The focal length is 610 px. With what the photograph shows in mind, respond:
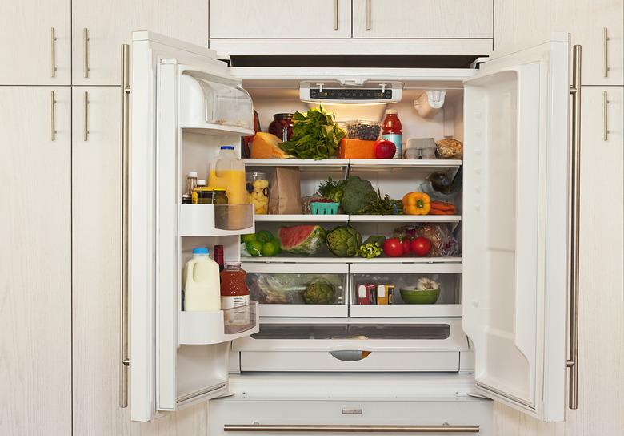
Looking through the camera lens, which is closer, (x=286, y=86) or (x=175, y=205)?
(x=175, y=205)

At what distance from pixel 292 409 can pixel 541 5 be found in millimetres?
1560

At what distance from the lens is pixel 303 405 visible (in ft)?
6.77

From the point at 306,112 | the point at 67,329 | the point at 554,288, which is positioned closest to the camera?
the point at 554,288

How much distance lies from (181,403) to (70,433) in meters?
0.51

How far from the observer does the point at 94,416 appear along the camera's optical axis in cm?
204

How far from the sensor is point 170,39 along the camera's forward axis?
1.78 m

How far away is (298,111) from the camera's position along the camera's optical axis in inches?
99.8

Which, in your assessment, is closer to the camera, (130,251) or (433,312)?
(130,251)

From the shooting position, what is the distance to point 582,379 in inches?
78.4

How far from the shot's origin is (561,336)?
1.70 metres

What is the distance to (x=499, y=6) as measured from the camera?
201 cm

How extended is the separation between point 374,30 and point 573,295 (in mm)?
1045

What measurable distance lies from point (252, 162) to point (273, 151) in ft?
0.43

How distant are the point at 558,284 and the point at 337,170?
98 centimetres

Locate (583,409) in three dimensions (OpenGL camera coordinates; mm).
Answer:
(886, -625, -1992)

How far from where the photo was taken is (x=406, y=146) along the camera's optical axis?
238cm

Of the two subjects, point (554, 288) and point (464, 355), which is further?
point (464, 355)

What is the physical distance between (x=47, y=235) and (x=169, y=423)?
0.74 metres

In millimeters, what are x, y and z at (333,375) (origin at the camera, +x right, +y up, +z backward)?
(75, -557, -2162)

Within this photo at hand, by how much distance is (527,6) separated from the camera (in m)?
1.99

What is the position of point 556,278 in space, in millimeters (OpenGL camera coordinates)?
(681, -168, -1700)

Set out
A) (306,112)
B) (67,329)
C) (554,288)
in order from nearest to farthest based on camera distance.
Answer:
(554,288)
(67,329)
(306,112)
